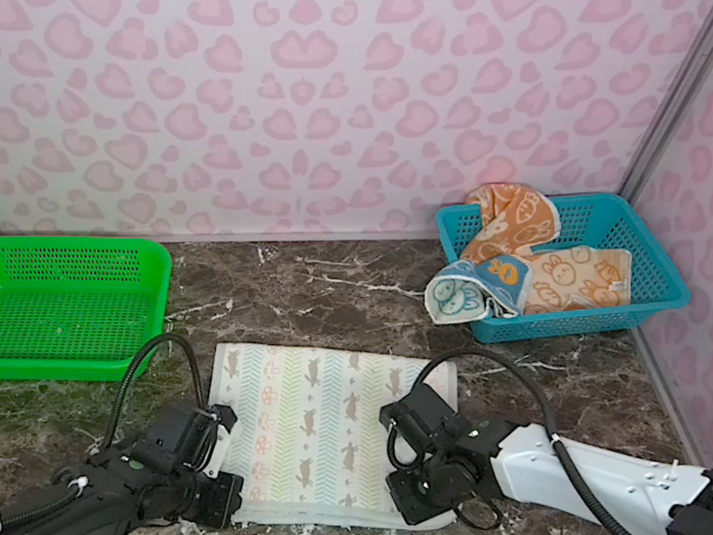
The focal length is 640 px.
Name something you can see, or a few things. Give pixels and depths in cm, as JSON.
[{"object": "blue patterned towel", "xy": [461, 291], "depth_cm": 100.0}, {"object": "green plastic basket", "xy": [27, 309], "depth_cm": 111.8}, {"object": "orange patterned towel", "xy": [507, 224], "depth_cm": 111.7}, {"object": "teal plastic basket", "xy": [615, 220], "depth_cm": 115.2}]
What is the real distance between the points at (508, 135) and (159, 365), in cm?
71.0
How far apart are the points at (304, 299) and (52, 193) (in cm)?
50.4
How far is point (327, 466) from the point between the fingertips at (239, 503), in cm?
14.2
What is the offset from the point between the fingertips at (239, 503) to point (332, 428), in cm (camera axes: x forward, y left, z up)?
9.2, -13.7, 8.3
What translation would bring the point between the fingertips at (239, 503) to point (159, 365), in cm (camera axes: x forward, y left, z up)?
17.7, 13.8, 16.8
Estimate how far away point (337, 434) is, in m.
0.958
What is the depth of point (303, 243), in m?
1.228
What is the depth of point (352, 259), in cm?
119.5
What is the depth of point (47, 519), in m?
0.527
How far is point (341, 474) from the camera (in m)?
0.923
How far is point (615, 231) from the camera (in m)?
1.148
